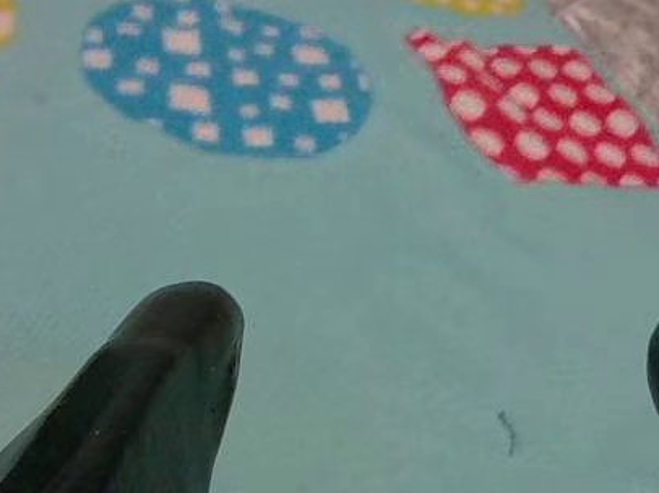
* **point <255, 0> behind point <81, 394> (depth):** 31.2 centimeters
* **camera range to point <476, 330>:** 23.4 centimeters
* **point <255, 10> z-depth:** 37.4 centimeters
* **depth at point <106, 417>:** 6.6 centimeters
